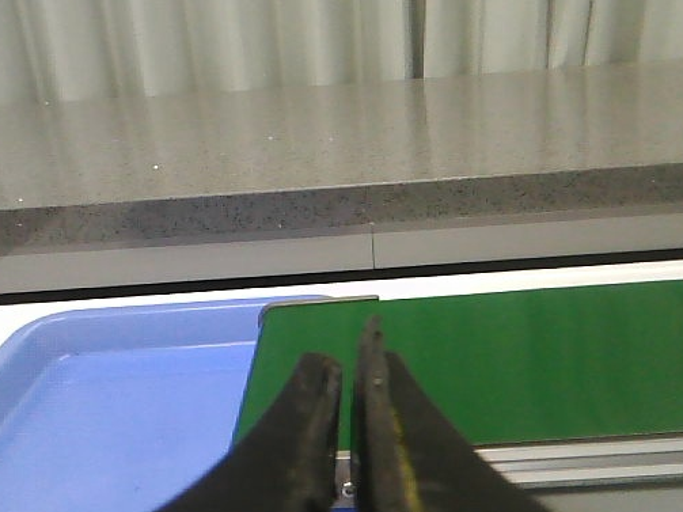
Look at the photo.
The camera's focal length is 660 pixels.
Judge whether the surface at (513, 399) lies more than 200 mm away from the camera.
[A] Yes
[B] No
A
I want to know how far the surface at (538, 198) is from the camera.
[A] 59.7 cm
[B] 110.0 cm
A
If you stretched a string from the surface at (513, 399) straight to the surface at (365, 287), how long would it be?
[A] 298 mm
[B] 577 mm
A
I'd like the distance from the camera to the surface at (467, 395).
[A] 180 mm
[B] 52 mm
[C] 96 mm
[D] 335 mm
D
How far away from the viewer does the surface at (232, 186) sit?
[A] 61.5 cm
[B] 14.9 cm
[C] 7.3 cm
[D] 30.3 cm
A
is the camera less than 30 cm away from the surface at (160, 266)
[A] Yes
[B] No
B
